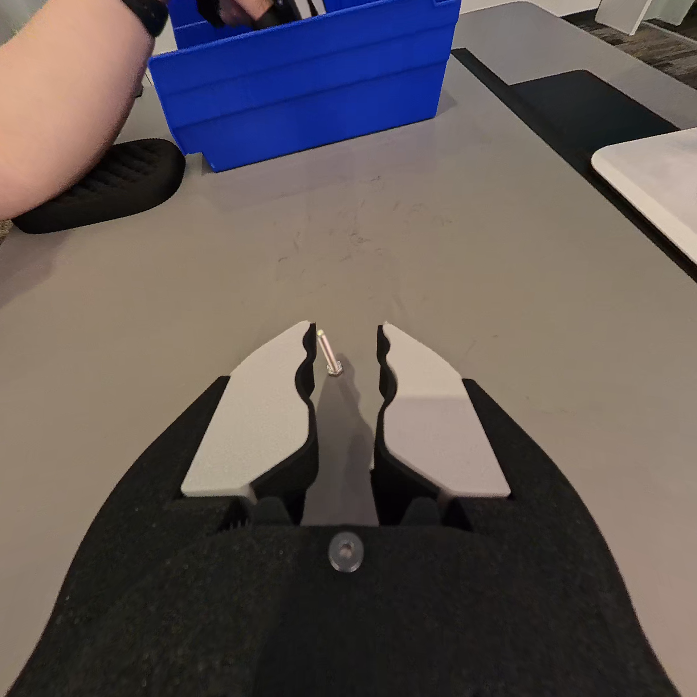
1. Distance, the surface at (691, 533) to the surface at (418, 411)?
165 millimetres
2. Tell me how far it is between the surface at (513, 221) and the surface at (685, 654).
263 millimetres
3. what is distance between the surface at (52, 566) and the surface at (236, 361)
144 millimetres
4. Depth to the surface at (52, 566), please.
158 millimetres
5. Compute the depth of the surface at (693, 151) in camera coordinates.
257 millimetres
